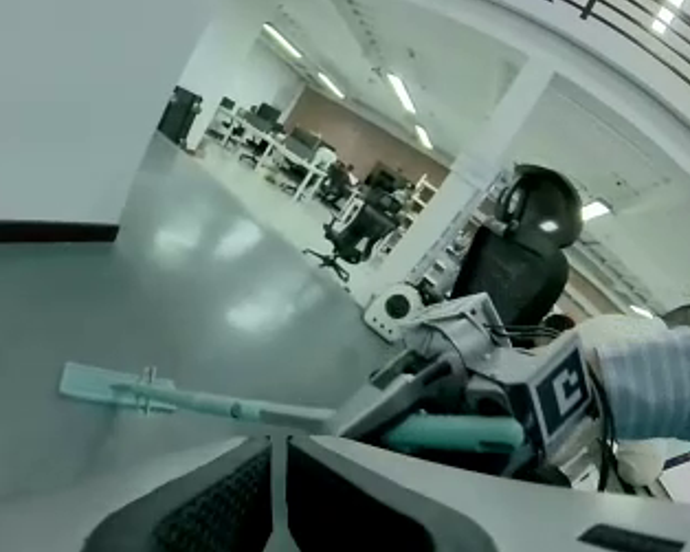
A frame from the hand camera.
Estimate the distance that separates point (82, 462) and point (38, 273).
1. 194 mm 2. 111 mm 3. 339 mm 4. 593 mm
4
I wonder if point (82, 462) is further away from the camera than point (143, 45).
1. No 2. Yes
1
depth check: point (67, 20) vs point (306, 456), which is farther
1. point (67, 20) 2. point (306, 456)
1
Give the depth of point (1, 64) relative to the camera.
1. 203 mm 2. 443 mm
2
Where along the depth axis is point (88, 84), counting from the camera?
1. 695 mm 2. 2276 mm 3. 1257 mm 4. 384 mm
1
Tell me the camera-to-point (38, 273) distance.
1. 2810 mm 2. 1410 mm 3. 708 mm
3
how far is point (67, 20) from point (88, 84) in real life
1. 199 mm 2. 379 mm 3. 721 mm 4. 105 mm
1
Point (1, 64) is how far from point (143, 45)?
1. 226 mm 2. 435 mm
2
